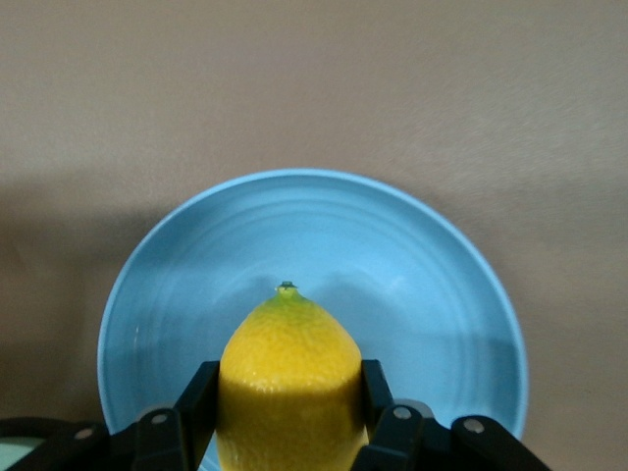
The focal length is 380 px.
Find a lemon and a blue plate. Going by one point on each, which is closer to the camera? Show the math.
Lemon: pixel (287, 368), depth: about 13.3 cm
Blue plate: pixel (421, 265), depth: about 17.4 cm
Compare the depths: 13.3 < 17.4
Answer: lemon
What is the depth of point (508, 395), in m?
0.167
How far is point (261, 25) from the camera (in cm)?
18.2
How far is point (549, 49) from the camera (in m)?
0.170
